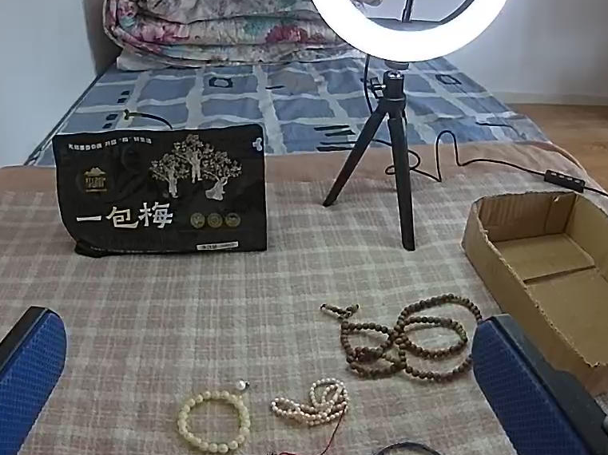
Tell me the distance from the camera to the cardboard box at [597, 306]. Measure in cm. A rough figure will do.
43
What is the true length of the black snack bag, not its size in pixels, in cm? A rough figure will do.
23
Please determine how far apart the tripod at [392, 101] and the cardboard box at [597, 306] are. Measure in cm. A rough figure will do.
33
